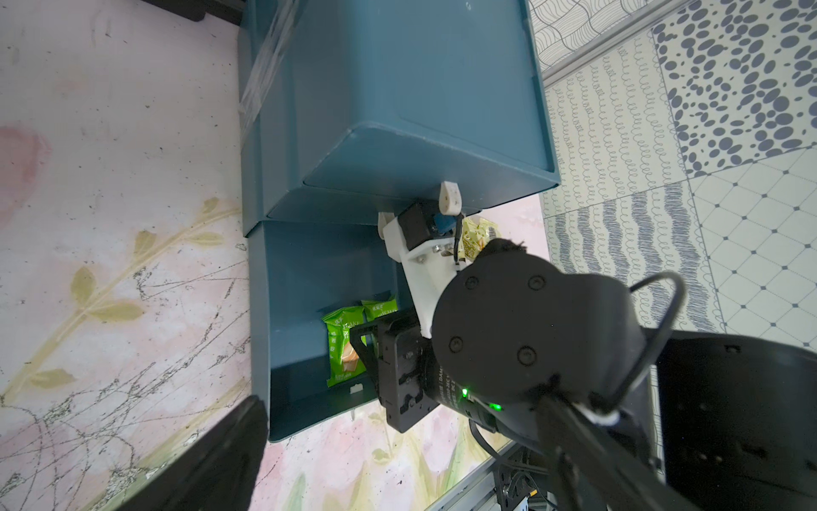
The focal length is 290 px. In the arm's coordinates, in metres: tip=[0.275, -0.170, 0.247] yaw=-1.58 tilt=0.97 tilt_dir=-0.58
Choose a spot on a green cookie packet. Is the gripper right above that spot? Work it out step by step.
Green cookie packet: pixel (341, 320)
Where the gripper would land: (263, 372)
Offset right in the image ≈ 0.079 m
Offset up in the image ≈ 0.043 m
Image right, in the arm's axes = (cos(yaw), sin(yaw)) = (cos(-1.58), sin(-1.58)) = (-0.009, -1.000)
Image up, in the arm's axes = (-sin(yaw), cos(yaw)) = (1.000, -0.009)
Move = offset right · image right + offset up · image up = 0.079 · (-0.009, -1.000) + 0.043 · (1.000, -0.009) = (0.042, -0.079) m
Goal = tip + move = (0.275, -0.170) + (0.042, -0.079) = (0.317, -0.249) m
Distance to move = √(0.042² + (-0.079)²) = 0.089 m
Lined up (within 0.02 m)? 0.089 ≥ 0.02, so no
